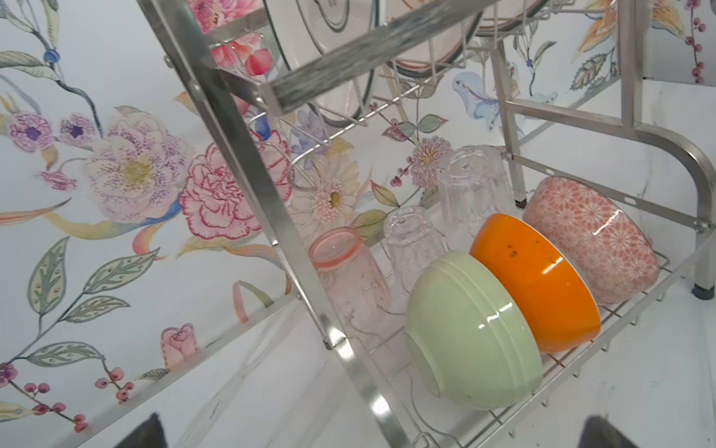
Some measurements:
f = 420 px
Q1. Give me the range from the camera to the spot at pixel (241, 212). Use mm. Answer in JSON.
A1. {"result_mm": 573}

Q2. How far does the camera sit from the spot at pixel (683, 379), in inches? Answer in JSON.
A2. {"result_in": 13.3}

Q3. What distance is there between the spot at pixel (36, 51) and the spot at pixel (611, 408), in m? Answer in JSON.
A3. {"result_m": 0.612}

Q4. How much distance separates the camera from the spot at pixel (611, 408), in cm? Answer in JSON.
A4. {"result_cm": 34.1}

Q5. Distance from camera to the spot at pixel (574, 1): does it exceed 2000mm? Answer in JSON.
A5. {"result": false}

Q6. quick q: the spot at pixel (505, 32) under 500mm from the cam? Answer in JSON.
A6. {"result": true}

